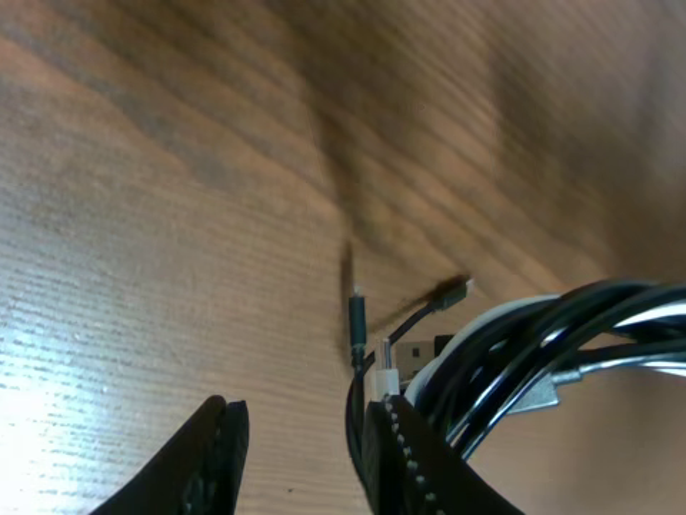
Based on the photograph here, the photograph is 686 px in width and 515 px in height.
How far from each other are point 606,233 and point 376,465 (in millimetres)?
297

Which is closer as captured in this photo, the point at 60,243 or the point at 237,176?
the point at 60,243

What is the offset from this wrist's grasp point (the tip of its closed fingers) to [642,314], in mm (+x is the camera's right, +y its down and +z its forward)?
(73, -21, 11)

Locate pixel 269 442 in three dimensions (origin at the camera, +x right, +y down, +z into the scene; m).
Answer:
(-0.037, 0.093, 0.230)

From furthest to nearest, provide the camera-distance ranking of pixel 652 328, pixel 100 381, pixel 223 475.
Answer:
pixel 100 381
pixel 652 328
pixel 223 475

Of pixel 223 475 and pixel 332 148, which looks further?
pixel 332 148

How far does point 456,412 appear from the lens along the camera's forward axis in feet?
0.34

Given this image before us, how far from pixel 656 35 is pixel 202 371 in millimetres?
323

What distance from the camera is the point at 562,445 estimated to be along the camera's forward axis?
37.3 cm

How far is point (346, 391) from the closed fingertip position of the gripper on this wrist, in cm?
15.6

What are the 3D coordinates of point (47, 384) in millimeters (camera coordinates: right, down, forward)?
(-113, 48, 169)

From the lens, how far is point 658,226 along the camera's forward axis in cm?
35.2

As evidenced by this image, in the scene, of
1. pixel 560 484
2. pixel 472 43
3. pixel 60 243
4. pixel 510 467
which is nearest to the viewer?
pixel 60 243

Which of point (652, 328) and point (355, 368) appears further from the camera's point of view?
point (355, 368)

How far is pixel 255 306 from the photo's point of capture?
20.5 cm

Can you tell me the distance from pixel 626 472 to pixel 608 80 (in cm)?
36.0

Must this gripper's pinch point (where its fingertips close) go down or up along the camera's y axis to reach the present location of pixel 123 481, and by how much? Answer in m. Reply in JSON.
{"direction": "down", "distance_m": 0.064}

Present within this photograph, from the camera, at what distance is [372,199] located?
0.22 m

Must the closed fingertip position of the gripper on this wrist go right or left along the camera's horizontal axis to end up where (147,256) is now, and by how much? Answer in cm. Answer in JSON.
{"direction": "left", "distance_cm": 6.8}

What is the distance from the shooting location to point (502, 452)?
1.098ft

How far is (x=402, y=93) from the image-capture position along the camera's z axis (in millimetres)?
213

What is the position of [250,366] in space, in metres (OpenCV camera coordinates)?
(-0.043, 0.050, 0.212)

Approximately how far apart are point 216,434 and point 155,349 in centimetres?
12.4

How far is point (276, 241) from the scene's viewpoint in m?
0.20

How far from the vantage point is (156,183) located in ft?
0.56

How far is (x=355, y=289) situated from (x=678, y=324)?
139 mm

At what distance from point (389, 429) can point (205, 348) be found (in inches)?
5.29
